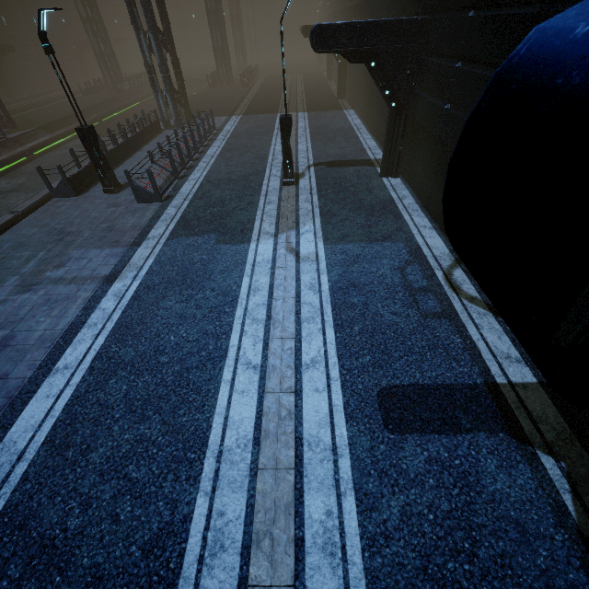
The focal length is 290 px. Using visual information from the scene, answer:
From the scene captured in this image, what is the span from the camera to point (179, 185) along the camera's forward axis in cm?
1289

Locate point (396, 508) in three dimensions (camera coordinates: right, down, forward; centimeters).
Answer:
(138, 291, 400)

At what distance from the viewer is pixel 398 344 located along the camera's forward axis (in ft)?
19.8

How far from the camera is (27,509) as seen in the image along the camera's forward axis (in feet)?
13.8

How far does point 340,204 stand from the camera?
10.8 meters

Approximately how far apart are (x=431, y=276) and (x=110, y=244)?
9.69 metres

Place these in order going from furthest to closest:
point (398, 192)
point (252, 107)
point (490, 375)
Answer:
point (252, 107) > point (398, 192) > point (490, 375)

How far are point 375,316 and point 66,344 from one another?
6.82 meters

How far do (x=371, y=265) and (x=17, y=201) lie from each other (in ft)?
60.3

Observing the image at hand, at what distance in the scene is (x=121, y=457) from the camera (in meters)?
4.65

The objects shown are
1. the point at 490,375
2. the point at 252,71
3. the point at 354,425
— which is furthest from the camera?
the point at 252,71

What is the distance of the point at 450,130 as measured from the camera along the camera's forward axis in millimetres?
7953

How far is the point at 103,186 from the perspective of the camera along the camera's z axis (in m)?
12.3

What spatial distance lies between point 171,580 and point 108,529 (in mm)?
1139

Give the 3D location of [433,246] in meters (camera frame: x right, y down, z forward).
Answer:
(4.03, -1.40, 8.56)

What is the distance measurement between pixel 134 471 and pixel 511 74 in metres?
5.79

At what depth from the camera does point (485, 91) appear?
0.72 metres

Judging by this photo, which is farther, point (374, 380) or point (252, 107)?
point (252, 107)

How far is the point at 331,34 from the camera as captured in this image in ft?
30.6

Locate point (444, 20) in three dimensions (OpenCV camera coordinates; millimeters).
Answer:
(4119, -7496, 8062)

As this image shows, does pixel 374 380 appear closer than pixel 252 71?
Yes

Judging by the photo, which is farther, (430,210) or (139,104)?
(139,104)

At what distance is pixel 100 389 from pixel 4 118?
29159mm
